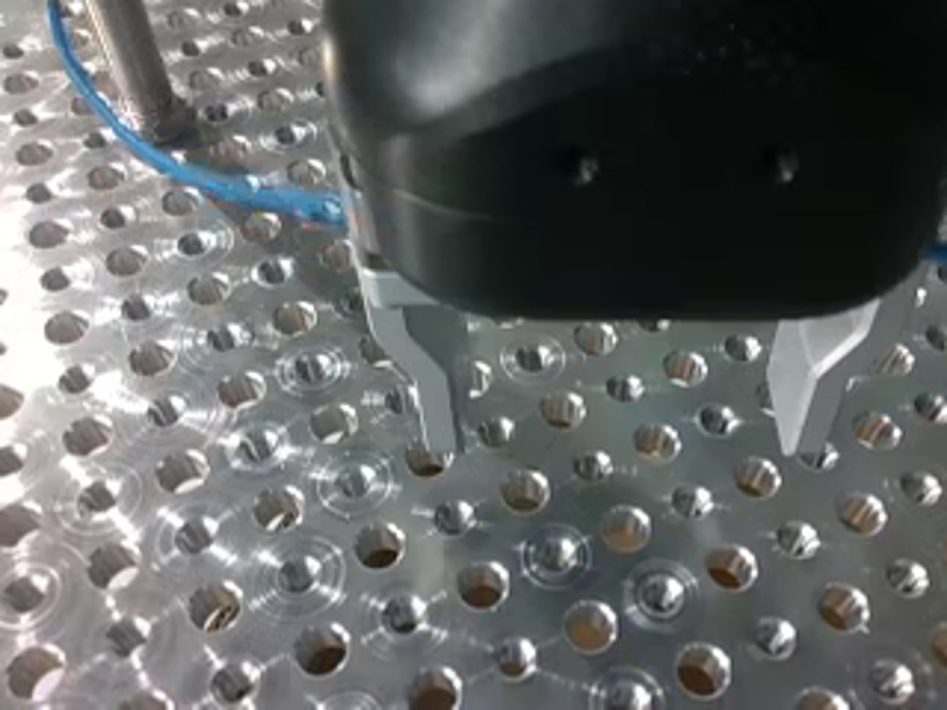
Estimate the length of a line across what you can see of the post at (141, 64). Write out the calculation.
Actual span ≈ 1.1 cm
Endpoints: (115, 76), (162, 56)
Span in the image = sqrt((162 - 115)^2 + (76 - 56)^2) = 51 px
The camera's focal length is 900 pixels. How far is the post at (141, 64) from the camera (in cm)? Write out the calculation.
Depth = focal length * actual span / span in the image = 900 * 1.1 / 51 = 19.4 cm
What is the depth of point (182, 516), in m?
0.162
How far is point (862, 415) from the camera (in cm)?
18.4
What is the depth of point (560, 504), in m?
0.168
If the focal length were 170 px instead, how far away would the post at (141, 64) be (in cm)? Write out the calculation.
Depth = focal length * actual span / span in the image = 170 * 1.1 / 51 = 3.7 cm
